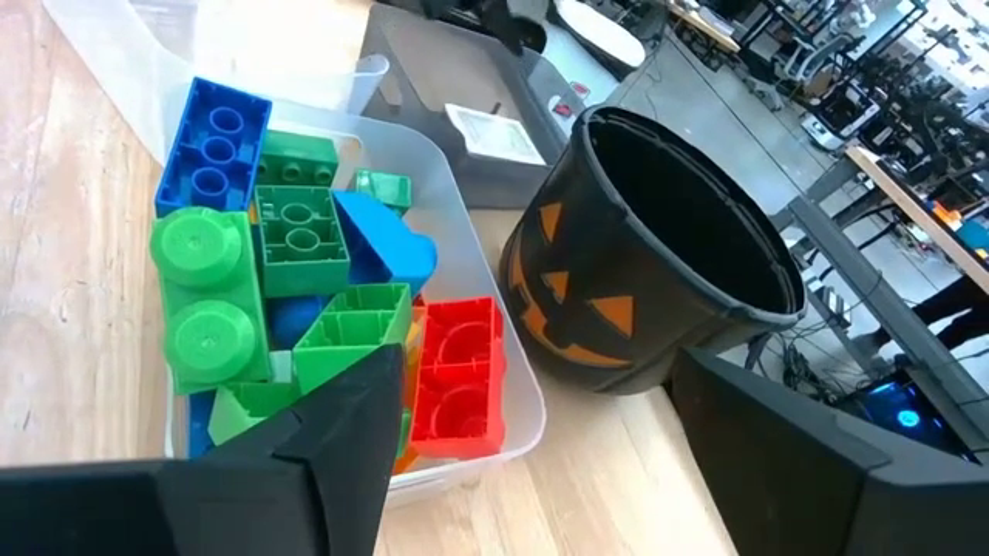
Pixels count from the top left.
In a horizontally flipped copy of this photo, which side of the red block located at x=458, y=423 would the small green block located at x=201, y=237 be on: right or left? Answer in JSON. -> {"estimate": "right"}
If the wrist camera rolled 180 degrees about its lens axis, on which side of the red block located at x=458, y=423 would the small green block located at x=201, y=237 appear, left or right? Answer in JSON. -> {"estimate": "right"}
